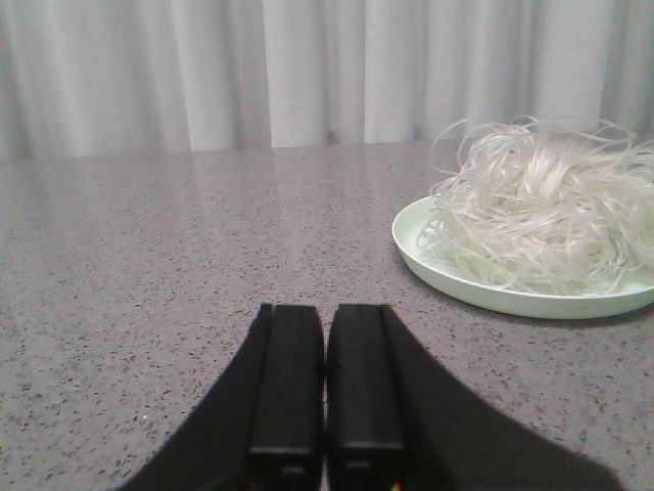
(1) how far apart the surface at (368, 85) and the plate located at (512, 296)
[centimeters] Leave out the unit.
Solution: 46
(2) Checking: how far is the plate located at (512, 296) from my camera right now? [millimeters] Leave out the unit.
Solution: 271
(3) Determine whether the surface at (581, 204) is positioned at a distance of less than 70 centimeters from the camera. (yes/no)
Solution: Yes.
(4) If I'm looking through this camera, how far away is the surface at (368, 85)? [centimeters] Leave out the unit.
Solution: 68
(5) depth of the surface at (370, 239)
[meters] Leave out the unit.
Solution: 0.39
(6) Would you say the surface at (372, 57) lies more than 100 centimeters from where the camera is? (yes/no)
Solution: No.
